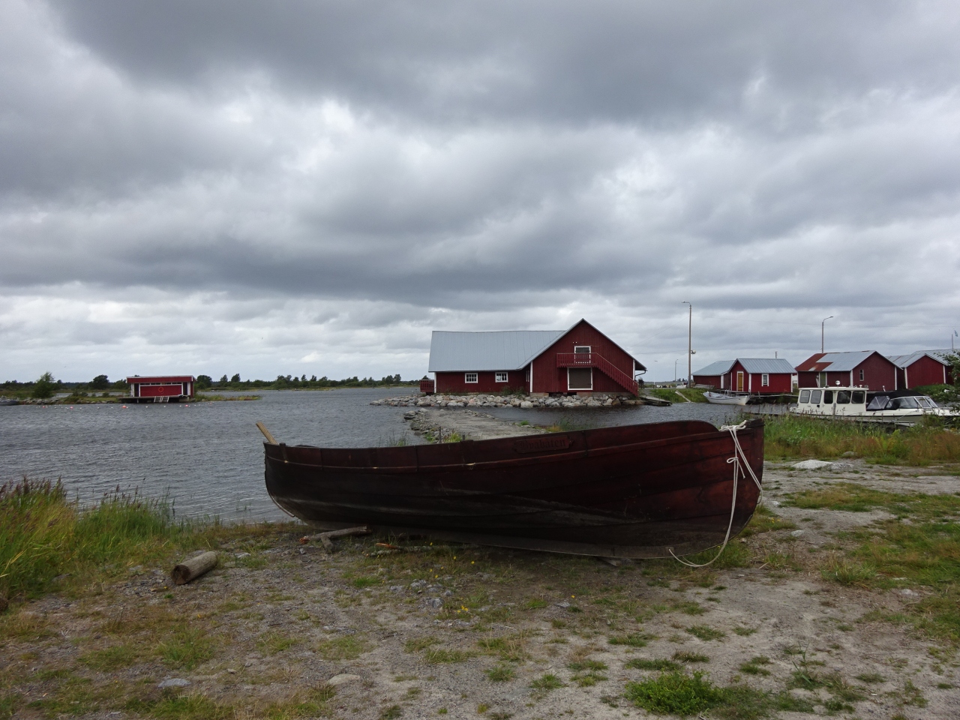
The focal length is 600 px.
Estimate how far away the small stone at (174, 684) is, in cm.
451.6
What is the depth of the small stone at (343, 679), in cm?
448.0
